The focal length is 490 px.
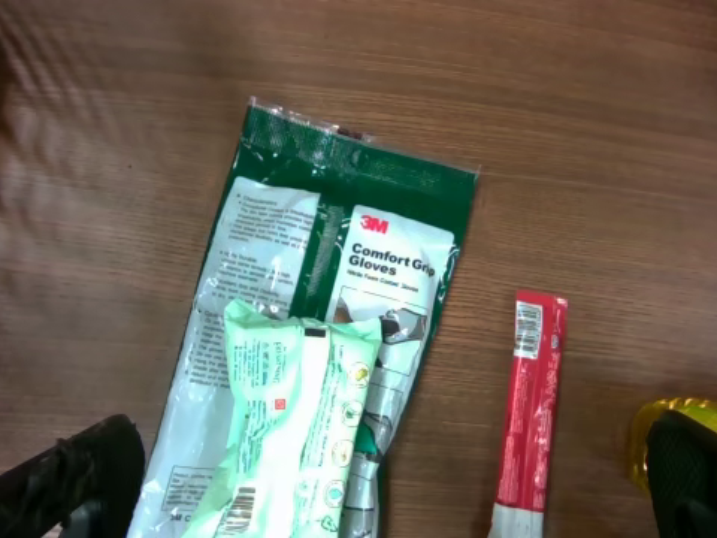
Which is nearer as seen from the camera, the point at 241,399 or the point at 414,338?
the point at 241,399

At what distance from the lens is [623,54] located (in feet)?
1.017

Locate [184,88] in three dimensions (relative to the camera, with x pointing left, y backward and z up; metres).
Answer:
(0.102, -0.295, 0.107)

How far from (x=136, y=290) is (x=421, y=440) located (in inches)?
7.15

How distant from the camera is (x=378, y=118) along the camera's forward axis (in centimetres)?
29.7

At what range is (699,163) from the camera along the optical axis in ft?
0.995

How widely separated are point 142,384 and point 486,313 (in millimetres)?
198

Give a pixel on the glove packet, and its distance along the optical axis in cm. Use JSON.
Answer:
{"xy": [327, 299], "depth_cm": 27.0}

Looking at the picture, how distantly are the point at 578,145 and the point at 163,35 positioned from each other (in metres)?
0.265

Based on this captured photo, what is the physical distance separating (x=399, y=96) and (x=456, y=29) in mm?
60

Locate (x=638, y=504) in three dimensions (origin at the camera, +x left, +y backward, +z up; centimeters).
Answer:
(-16.9, -27.7, -14.2)

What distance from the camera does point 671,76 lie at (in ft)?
1.016

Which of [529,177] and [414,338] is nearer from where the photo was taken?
[414,338]

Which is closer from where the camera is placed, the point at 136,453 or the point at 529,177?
the point at 136,453

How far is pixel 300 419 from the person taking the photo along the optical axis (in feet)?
0.782

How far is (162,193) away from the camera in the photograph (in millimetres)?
287

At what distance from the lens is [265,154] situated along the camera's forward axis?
283mm

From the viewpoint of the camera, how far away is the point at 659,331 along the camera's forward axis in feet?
0.949
